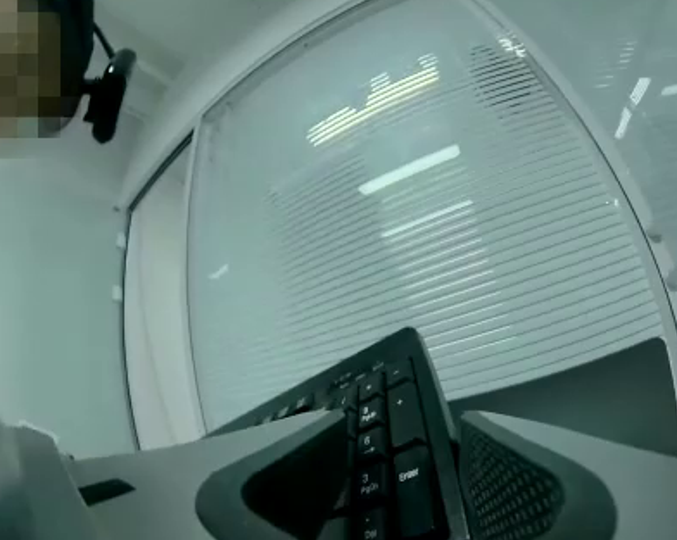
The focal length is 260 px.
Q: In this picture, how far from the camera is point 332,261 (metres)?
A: 0.611 m
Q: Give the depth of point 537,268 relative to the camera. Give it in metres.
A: 0.361 m
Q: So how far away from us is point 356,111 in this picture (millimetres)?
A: 681 mm
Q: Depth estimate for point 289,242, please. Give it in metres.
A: 0.705 m
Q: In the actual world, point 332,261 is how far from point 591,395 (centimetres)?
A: 57.4 cm
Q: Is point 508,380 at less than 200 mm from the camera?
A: nope
